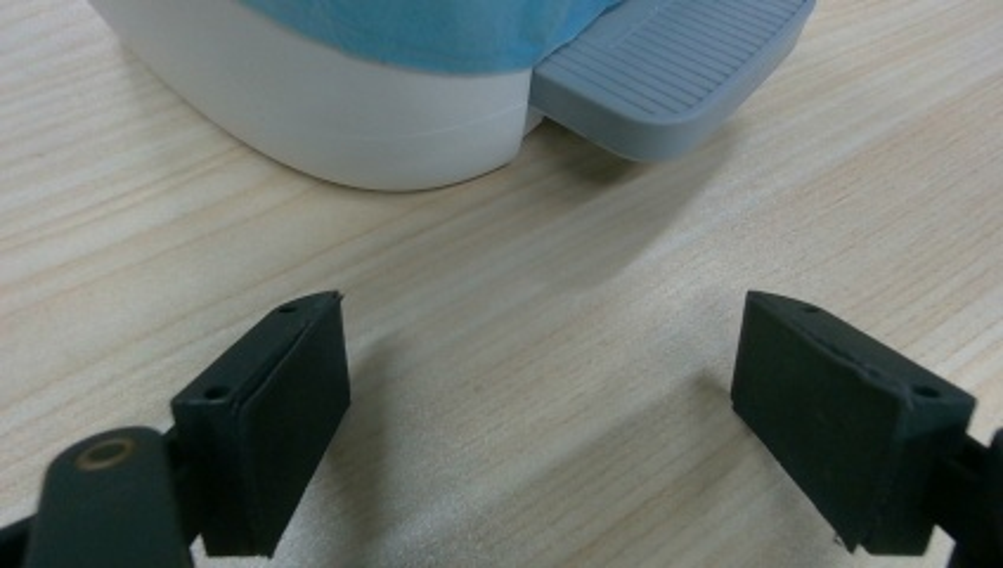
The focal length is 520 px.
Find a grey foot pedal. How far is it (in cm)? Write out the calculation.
Position in the image: (642, 86)
Opposite edges: (533, 80), (760, 80)
Span in pixels = 760 - 533 = 227 px
Actual span: about 5.2 cm
Distance = focal length * actual span / span in pixels = 520 * 5.2 / 227 = 11.9 cm
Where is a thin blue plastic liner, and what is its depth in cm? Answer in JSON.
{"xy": [450, 36], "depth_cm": 9.6}
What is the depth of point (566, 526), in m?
0.10
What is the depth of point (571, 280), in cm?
12.3
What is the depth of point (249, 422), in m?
0.06
